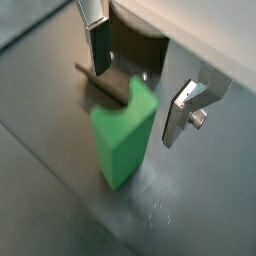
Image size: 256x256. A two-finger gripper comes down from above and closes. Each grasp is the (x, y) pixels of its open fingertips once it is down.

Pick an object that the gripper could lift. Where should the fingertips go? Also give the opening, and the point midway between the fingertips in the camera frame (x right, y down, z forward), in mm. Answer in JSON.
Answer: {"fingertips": [[88, 126], [159, 136]], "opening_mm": 79, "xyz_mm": [-1, 3, 171]}

